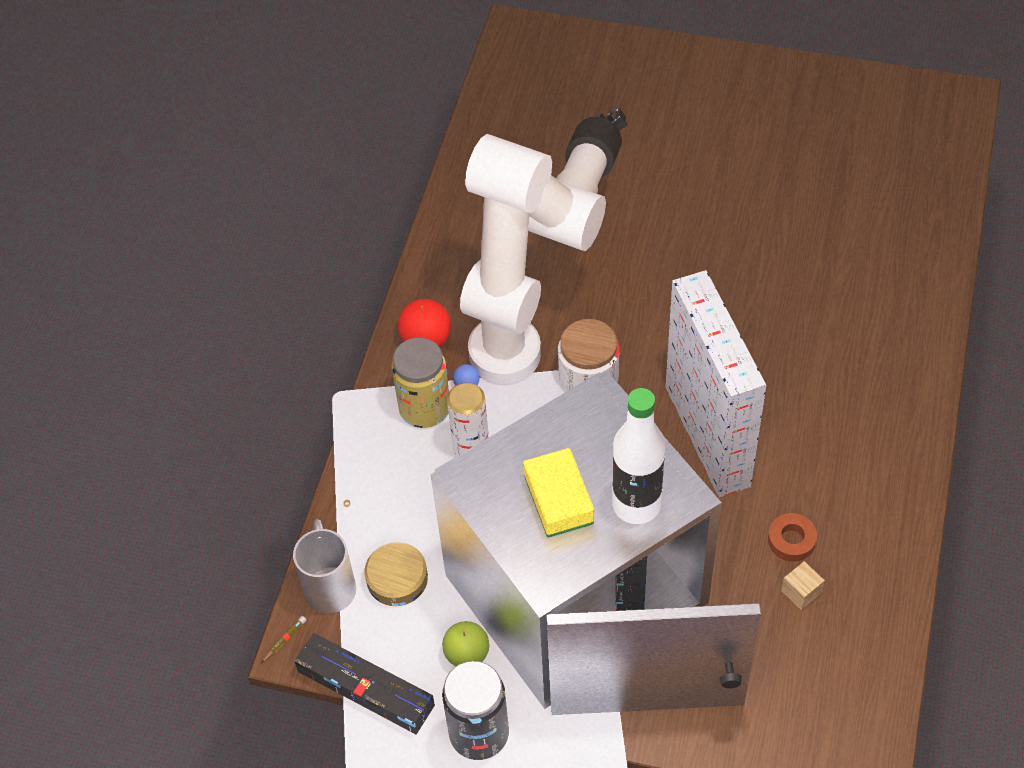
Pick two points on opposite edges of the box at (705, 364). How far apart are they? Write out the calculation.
Real size ≈ 26.2 cm
Edges: (671, 294), (753, 464)
Size in pixels = √((753 − 671)² + (464 − 294)²) = 189 px
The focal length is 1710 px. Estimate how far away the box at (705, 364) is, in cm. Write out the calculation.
Depth = focal length × real size ÷ size in pixels = 1710 × 26.2 ÷ 189 = 237.0 cm
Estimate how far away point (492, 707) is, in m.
2.094
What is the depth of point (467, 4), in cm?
398.7
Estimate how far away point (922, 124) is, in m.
2.793
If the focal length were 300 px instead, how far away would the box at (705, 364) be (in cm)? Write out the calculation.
Depth = focal length × real size ÷ size in pixels = 300 × 26.2 ÷ 189 = 41.6 cm
